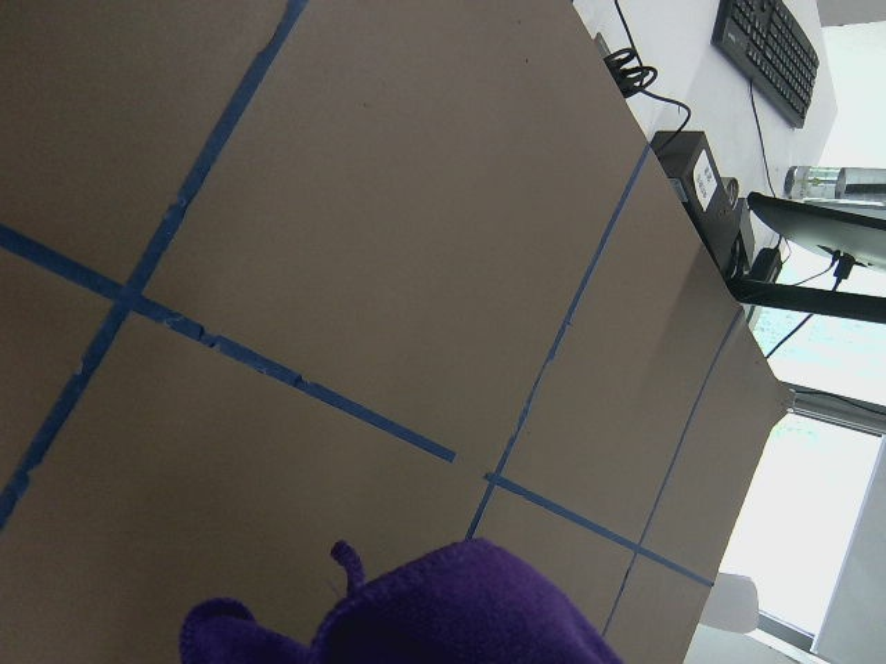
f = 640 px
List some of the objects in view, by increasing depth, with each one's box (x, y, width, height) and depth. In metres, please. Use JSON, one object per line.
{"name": "coiled black cable", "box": [604, 0, 88, 154], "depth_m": 0.761}
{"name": "computer monitor", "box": [748, 192, 138, 79], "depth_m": 0.856}
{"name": "black box", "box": [651, 131, 90, 146], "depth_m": 0.861}
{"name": "black keyboard", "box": [712, 0, 108, 127], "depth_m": 1.065}
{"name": "clear plastic bottle", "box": [785, 166, 101, 37], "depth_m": 1.309}

